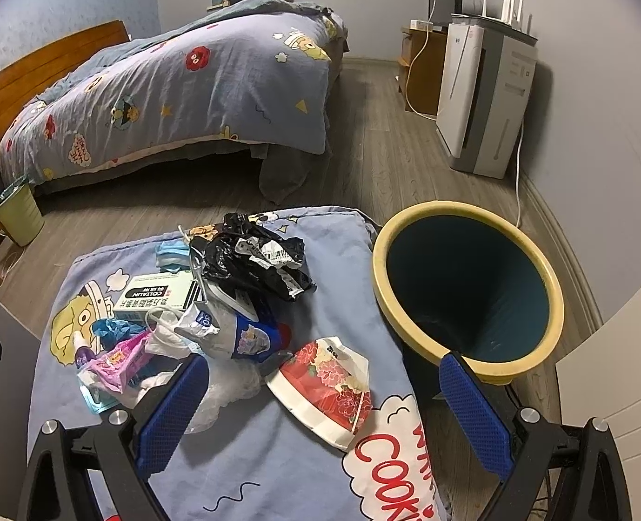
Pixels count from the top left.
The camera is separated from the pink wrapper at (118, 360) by 23 cm.
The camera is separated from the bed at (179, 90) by 63 cm.
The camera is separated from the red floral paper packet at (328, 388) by 23 cm.
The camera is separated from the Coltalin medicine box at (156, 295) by 30 cm.
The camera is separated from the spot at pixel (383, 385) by 25 cm.
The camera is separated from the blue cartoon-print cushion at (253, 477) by 19 cm.
